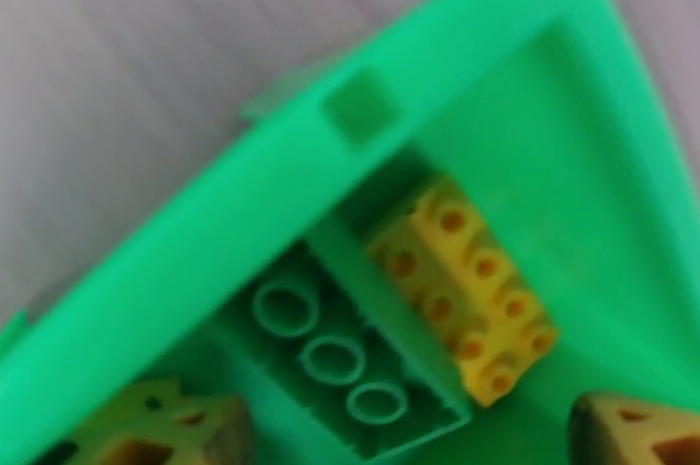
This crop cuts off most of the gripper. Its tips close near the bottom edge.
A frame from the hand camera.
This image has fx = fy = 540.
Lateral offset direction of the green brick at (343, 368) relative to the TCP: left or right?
That's left.
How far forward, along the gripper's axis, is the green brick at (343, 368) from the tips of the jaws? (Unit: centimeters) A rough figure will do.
Approximately 2cm.
